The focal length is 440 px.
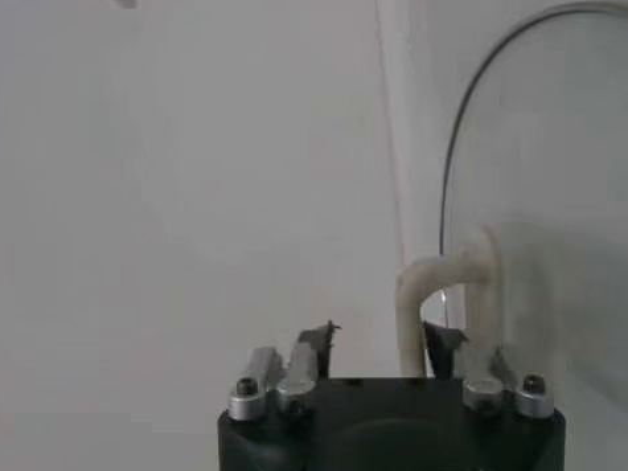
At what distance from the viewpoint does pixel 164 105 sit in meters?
0.479

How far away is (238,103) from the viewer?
0.483 metres

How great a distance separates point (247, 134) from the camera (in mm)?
488

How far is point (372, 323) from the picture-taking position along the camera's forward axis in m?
0.524

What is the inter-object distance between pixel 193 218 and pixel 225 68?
0.167 metres

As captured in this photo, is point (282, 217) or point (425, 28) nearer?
point (425, 28)

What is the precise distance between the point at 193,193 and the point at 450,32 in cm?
32.0

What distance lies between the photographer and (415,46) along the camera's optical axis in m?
0.355

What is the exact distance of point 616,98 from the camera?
0.134m

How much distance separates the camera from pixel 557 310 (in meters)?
0.185

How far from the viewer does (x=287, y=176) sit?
0.496 m

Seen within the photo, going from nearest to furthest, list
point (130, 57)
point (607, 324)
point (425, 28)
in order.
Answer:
point (607, 324) < point (425, 28) < point (130, 57)

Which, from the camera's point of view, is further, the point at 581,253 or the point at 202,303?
the point at 202,303

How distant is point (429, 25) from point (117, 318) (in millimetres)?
432

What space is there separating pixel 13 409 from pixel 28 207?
0.729 feet

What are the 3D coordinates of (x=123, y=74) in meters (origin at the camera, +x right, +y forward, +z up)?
(-0.198, 0.473, 0.168)

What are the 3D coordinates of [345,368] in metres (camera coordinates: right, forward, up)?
(0.040, 0.528, -0.161)

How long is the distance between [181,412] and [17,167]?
0.317 metres

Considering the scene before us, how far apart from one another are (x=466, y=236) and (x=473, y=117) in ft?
0.263

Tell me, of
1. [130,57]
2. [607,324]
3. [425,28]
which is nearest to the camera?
[607,324]

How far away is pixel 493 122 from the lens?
228mm

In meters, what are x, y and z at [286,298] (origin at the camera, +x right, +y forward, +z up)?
(-0.031, 0.512, -0.073)

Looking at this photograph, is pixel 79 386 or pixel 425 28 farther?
pixel 79 386
